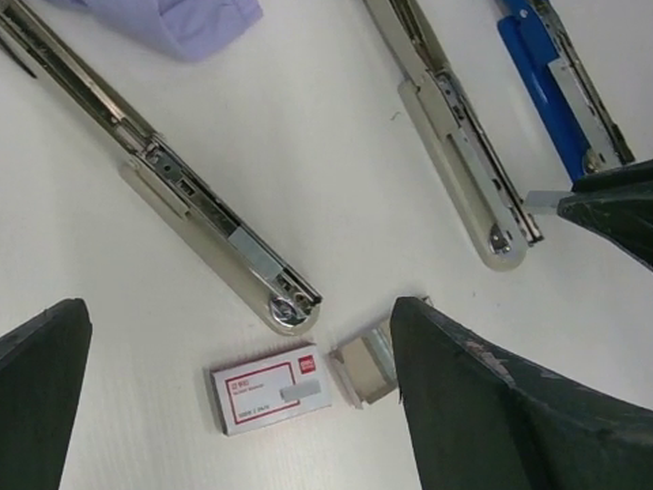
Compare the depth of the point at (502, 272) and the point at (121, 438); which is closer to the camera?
The point at (121, 438)
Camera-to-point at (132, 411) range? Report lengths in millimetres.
328mm
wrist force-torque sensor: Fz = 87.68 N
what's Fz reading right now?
87.68 N
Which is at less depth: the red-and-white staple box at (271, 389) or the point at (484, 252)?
The red-and-white staple box at (271, 389)
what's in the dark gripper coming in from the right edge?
a small grey metal strip
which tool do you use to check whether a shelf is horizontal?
a spirit level
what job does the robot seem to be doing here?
loading staples into staplers
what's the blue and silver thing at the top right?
It's an opened blue stapler.
